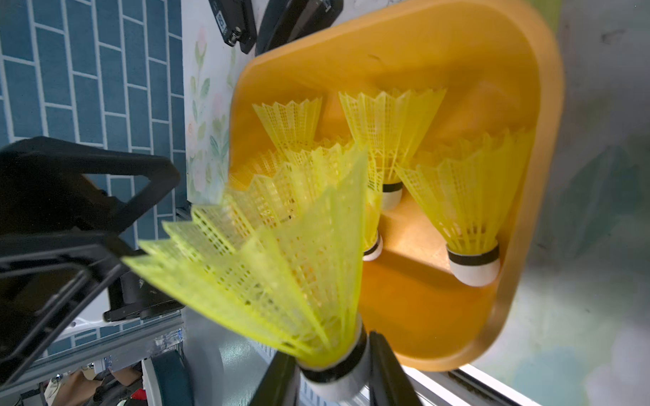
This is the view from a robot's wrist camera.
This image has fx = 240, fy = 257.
pixel 308,379 depth: 7.2 cm
closest between pixel 115,356 and pixel 500,33: pixel 500,33
distance from camera to pixel 186,45: 50.5 cm
